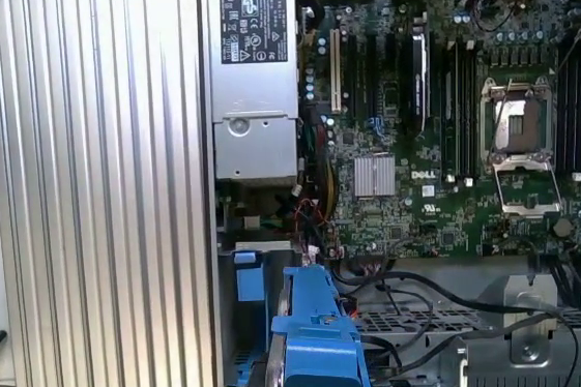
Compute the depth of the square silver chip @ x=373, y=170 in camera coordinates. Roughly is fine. 45 cm
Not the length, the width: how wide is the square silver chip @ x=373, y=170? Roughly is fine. 4 cm
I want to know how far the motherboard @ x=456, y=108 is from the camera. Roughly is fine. 44 cm
